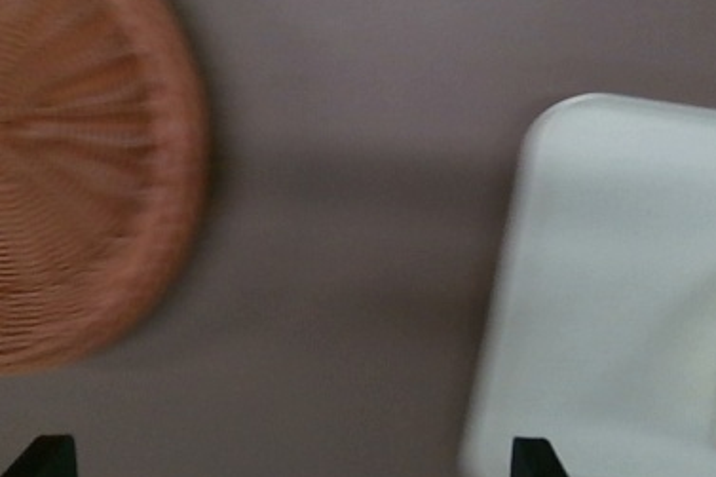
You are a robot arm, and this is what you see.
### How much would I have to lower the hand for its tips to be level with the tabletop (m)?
0.295

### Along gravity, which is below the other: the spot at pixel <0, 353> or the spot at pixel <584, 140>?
spot at pixel <584, 140>

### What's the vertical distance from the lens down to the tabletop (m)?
0.441

